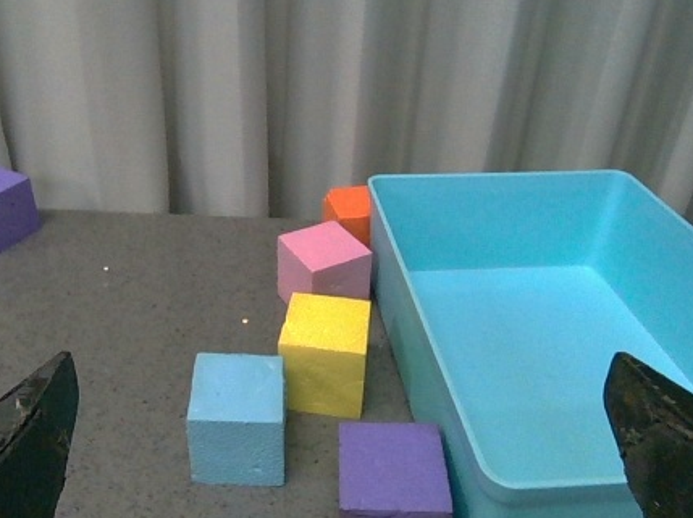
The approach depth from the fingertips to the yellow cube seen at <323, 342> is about 10.5 in.
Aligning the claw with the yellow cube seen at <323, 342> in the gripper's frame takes 0.9 in to the right and 8.7 in down.
